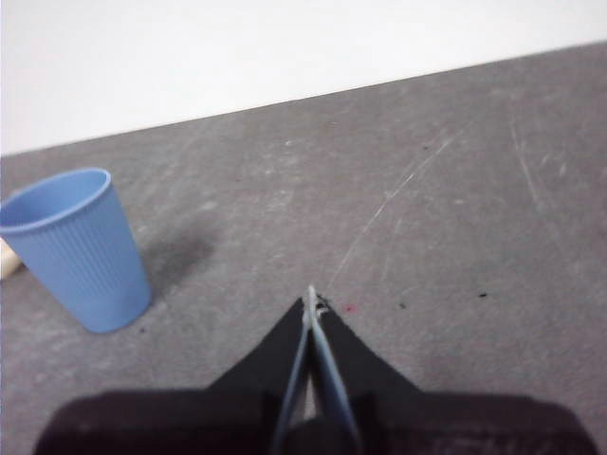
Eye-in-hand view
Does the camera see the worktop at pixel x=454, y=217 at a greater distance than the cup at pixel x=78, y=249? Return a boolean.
true
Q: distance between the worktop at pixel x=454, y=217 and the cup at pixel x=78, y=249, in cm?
Straight line: 28 cm.
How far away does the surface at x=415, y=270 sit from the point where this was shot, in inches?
Somewhere near 12 in.
